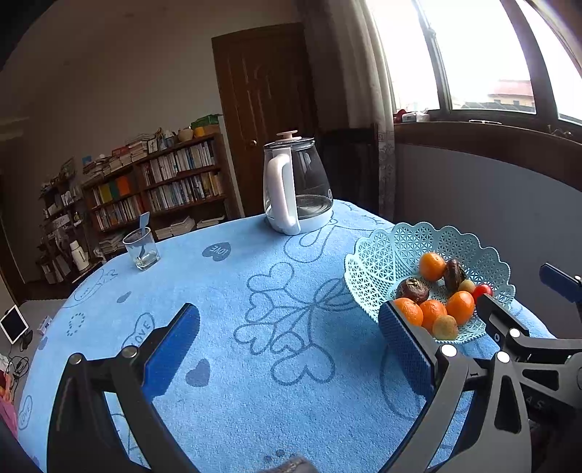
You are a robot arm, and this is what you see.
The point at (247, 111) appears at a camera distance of 68.0 inches.
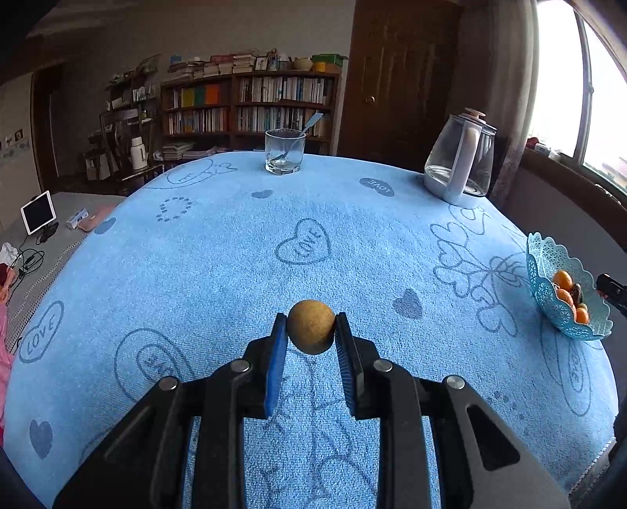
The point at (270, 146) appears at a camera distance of 15.8 inches.
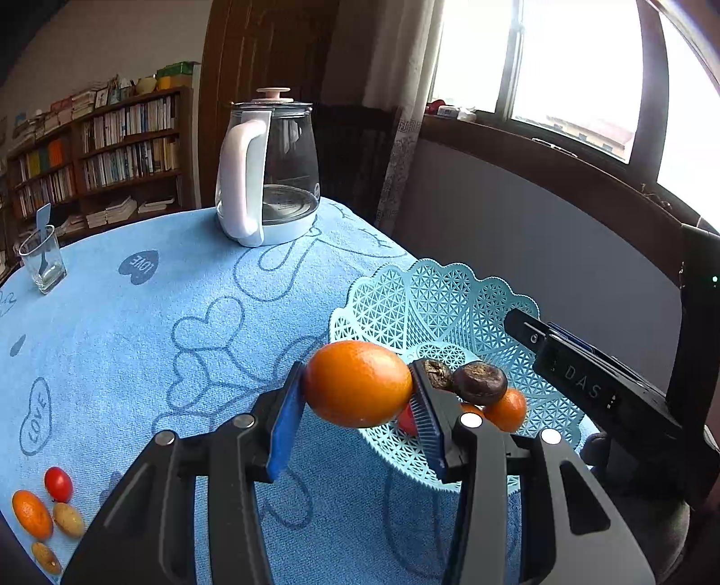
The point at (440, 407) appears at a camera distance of 3.4 inches.
